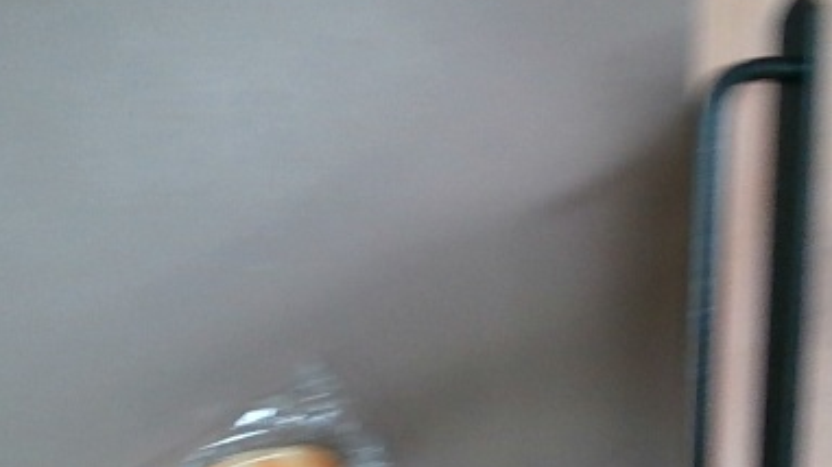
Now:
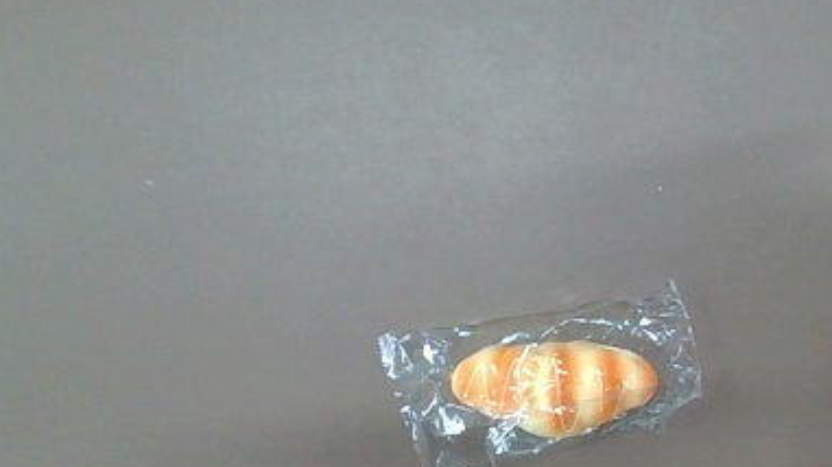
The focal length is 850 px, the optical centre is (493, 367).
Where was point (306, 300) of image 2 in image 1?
out of view
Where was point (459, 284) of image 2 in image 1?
[84, 446]
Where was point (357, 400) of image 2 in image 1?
out of view
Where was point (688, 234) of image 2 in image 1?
[312, 302]
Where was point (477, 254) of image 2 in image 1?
[89, 408]
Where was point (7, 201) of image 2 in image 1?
out of view
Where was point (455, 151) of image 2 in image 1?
[14, 309]
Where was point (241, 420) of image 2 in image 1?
out of view
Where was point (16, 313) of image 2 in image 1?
out of view
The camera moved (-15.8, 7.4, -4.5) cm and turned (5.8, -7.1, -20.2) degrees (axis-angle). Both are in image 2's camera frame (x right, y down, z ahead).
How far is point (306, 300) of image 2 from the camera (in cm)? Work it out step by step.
Same point in image 1: out of view, so can't triangulate
Estimated depth ≈ 53.8 cm
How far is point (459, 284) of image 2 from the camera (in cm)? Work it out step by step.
Same point in image 1: (84, 446)
Lens distortion: small
With the camera's turn undone = (84, 446) rotated by (-5.8, 7.1, 20.2) degrees = (187, 403)
Parallax in x = 187 − 459 = -272 px
Pixels from centre = 187 − 493 = -306 px
Depth = (focal length × move right − pixels from centre × move ahead) / parallax = (850 × (-15.8) − (-306) × (-4.5)) / (-272) = (-13430 − 1377) / (-272) = -14807 / (-272) = 54.4 cm
